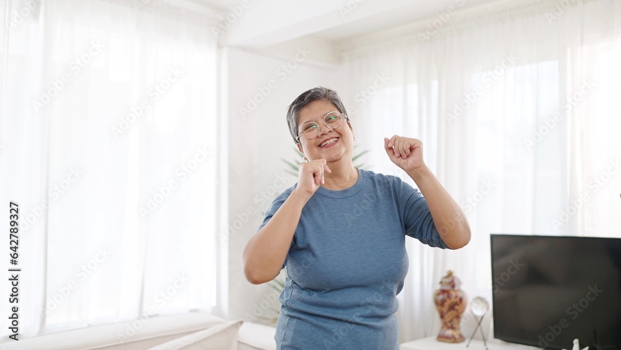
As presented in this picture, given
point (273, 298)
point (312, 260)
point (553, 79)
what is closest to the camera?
point (312, 260)

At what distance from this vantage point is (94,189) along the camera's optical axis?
9.56 feet

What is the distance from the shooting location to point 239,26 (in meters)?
3.48

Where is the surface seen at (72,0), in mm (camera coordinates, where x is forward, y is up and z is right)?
(2883, 965, -1313)

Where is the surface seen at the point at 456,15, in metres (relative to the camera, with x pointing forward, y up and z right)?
(3.54, 1.08, 0.99)

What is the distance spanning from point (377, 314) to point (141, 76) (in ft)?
7.82

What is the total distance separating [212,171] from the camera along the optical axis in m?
3.52

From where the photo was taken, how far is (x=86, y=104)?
2895 mm

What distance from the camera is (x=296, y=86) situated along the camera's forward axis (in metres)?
4.11

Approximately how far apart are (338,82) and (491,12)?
1.43 meters

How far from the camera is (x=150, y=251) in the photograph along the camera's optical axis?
3.16 m

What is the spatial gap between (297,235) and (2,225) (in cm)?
192

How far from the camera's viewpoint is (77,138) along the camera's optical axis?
2.86 meters

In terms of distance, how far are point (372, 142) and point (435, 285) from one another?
1.19 m

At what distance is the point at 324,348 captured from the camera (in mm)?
1282

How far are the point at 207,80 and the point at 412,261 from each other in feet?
6.29

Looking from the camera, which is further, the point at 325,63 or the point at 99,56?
the point at 325,63

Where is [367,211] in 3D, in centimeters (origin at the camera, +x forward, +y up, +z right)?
(138, -10, 15)

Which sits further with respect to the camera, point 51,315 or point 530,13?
point 530,13

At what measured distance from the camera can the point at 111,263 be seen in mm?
2963

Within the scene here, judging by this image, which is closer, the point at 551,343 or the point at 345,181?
the point at 345,181

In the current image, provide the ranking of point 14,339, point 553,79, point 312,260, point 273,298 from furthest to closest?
point 273,298
point 553,79
point 14,339
point 312,260

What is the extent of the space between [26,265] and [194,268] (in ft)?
3.34
